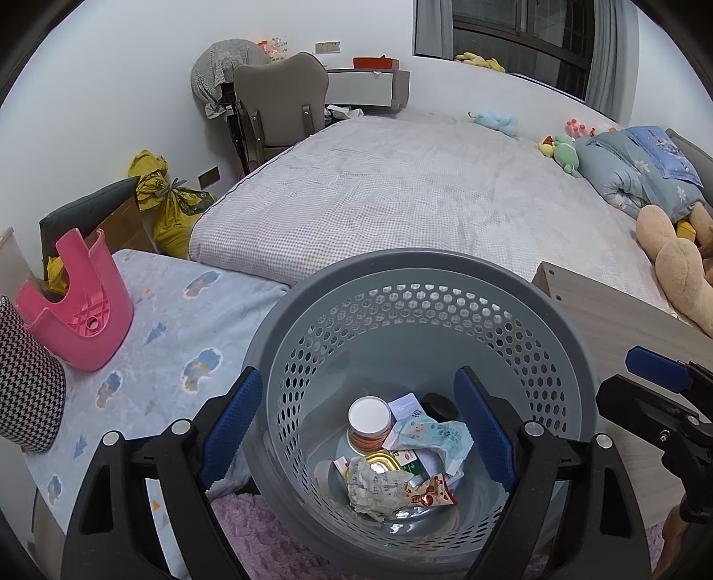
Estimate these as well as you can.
Would the white lid seen at column 369, row 422 be more than 72 cm from the camera in this shot? Return a boolean.
Answer: False
closest to cam between the bed seen at column 424, row 192 and the light blue printed blanket seen at column 178, row 330? Reply in plain English.
Answer: Pretty sure it's the light blue printed blanket.
how far is it the bed seen at column 424, row 192 to the white lid seen at column 369, row 422
(in centimeters) A rough figure will do. Reply in plain English.
Answer: Looks like 49 cm.
Looking at this photo, would you say the small red wrapper seen at column 430, row 493 is nearer to the camera than the point at column 366, row 250? Return a boolean.
Answer: True
How far is the pale blue wipes packet seen at column 435, row 437 from where the picture was taken? (in centimeters) A rough figure will do. Reply in plain English.
Answer: The pale blue wipes packet seen at column 435, row 437 sits about 30 cm away.
What is the depth value of the grey perforated bin seen at column 419, row 272? (in centimeters) A rough figure will do. Reply in plain English.
Answer: It's 26 cm away.
Does the point at column 278, row 134 fall at a range of less than 49 cm from the camera? Return a boolean.
Answer: False
Please report the distance between the lens and the crumpled paper ball seen at column 377, row 484. (in centimeters) A rough figure will do. Reply in plain English.
Answer: The depth is 26 cm.
